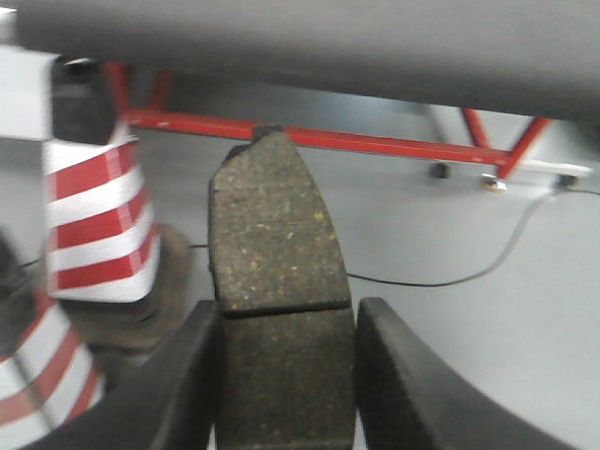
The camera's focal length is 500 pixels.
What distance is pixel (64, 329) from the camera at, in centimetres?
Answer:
80.6 cm
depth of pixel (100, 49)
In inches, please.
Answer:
28.4 in
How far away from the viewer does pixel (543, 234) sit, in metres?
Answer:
1.828 m
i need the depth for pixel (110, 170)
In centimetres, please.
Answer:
95.3 cm
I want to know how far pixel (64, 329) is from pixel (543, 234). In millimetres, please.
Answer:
1625 mm
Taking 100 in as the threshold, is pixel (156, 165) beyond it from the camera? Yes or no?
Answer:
no
